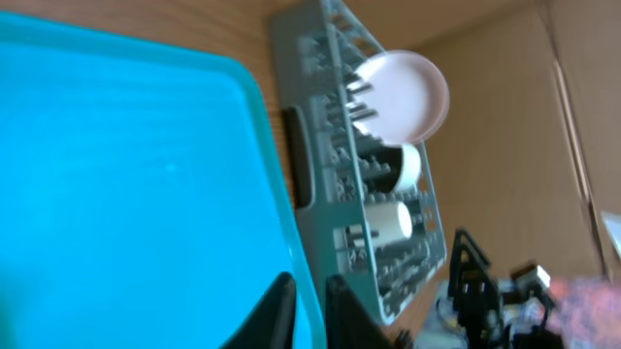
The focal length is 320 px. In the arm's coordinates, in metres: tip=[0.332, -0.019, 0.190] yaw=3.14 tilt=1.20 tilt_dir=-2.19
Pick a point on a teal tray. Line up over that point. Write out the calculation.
Teal tray: at (149, 238)
Where the gripper would land: (46, 297)
Offset right in the picture ≈ 0.060 m
Offset up in the picture ≈ 0.049 m
Picture right, in the arm's axes = (cos(yaw), sin(yaw)) = (cos(3.14), sin(3.14)) = (-1.000, 0.002)
Picture up, in the arm's axes = (-sin(yaw), cos(yaw)) = (-0.002, -1.000)
Move = offset right × picture right + offset up × picture up = 0.060 × (-1.000, 0.002) + 0.049 × (-0.002, -1.000) = (-0.060, -0.049) m
Target = tip + move = (0.332, -0.019) + (-0.060, -0.049) = (0.272, -0.068) m
Distance to move = √((-0.060)² + (-0.049)²) = 0.077 m
Lined up before the move (within 0.02 m)? 0.077 ≥ 0.02, so no
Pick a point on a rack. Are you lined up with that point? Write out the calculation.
Rack: at (322, 42)
Where the gripper would land: (46, 297)
Offset right in the picture ≈ 0.204 m
Offset up in the picture ≈ 0.349 m
Picture right, in the arm's axes = (cos(yaw), sin(yaw)) = (cos(3.14), sin(3.14)) = (-1.000, 0.002)
Picture up, in the arm's axes = (-sin(yaw), cos(yaw)) = (-0.002, -1.000)
Move = offset right × picture right + offset up × picture up = 0.204 × (-1.000, 0.002) + 0.349 × (-0.002, -1.000) = (-0.205, -0.349) m
Target = tip + move = (0.332, -0.019) + (-0.205, -0.349) = (0.127, -0.368) m
Distance to move = √((-0.205)² + (-0.349)²) = 0.405 m
Lined up (within 0.02 m)? 0.405 ≥ 0.02, so no
